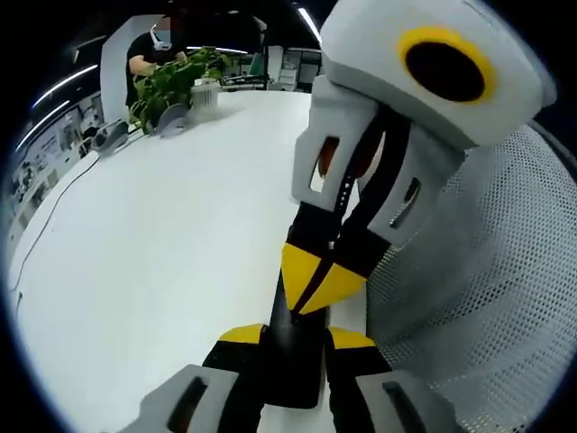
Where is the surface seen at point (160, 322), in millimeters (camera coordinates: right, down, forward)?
(-111, 70, 110)

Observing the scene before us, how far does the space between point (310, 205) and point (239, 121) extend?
19.91 inches

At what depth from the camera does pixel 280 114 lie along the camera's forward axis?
0.531 meters

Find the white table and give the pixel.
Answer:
[153,244]

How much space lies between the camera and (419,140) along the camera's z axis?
63 mm

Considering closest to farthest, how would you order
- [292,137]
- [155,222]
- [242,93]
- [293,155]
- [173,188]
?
1. [155,222]
2. [173,188]
3. [293,155]
4. [292,137]
5. [242,93]

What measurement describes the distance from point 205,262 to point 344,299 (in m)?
0.124

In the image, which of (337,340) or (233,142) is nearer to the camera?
(337,340)

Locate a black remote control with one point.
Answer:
(292, 373)

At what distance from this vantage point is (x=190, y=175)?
0.804 ft

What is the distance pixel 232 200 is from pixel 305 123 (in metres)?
0.383

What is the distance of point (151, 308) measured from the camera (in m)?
0.115

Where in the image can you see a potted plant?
(172,81)

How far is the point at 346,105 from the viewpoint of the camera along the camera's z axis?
0.214 ft

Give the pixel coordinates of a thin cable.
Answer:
[49,217]

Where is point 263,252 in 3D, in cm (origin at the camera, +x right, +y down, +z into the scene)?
(-3.2, 1.6, 16.9)

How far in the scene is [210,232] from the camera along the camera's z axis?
0.177 meters

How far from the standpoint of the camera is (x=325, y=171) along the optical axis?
0.089m

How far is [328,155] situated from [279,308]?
4.00 inches

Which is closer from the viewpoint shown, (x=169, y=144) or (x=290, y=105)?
(x=169, y=144)

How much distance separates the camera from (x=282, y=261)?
100mm
